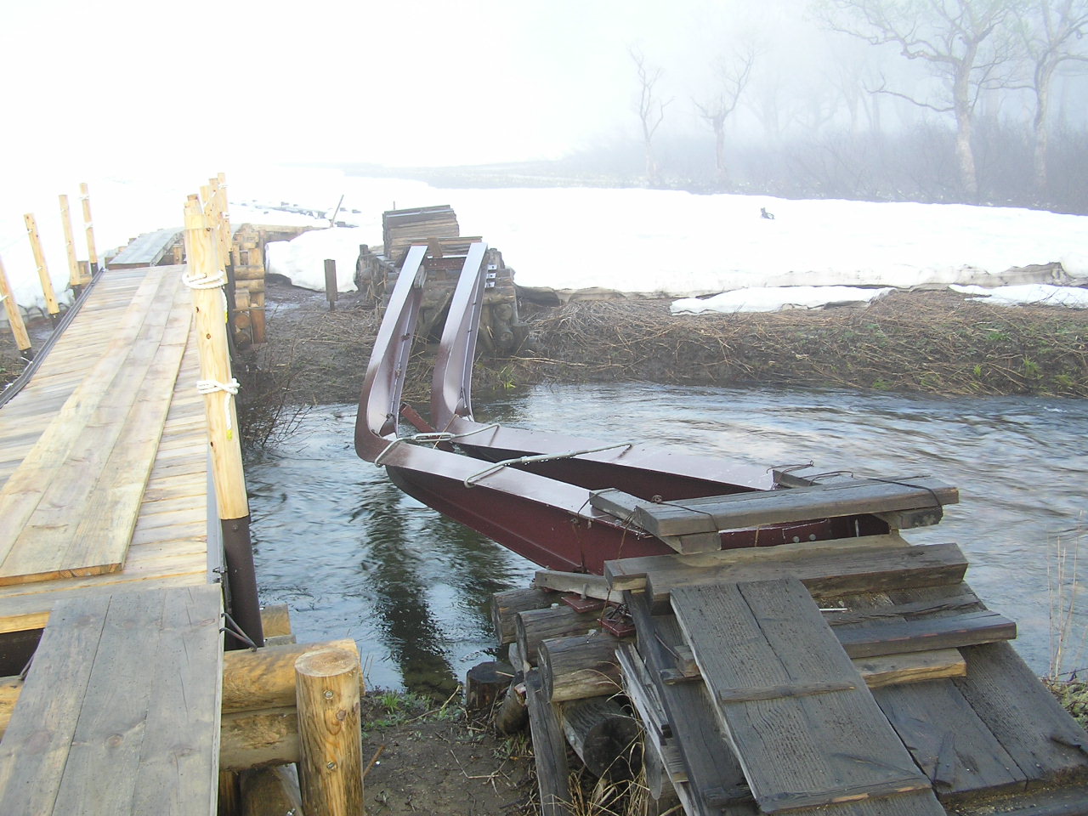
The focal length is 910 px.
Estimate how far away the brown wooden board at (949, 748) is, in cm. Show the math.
Edge pixels: (873, 690), (1023, 789)
Real span ≈ 43.9 cm
Apparent span = √((1023 - 873)² + (789 - 690)²) = 180 px
Distance = focal length · real span / apparent span = 910 · 43.9 / 180 = 221.9 cm
